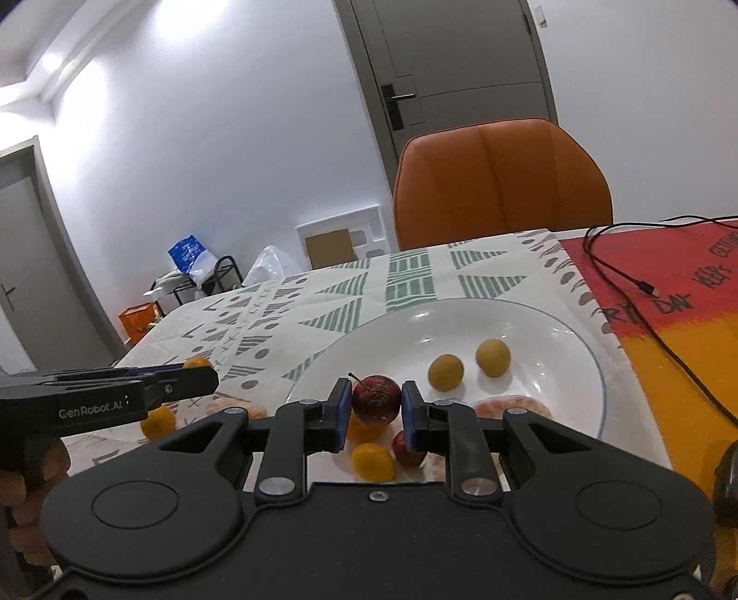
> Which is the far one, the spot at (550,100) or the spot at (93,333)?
The spot at (93,333).
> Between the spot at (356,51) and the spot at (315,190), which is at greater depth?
The spot at (315,190).
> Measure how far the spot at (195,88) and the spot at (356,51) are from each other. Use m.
0.93 m.
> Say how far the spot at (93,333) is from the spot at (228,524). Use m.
3.12 m.
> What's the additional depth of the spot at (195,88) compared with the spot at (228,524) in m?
1.39 m.
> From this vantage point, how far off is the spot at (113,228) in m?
1.93 m.
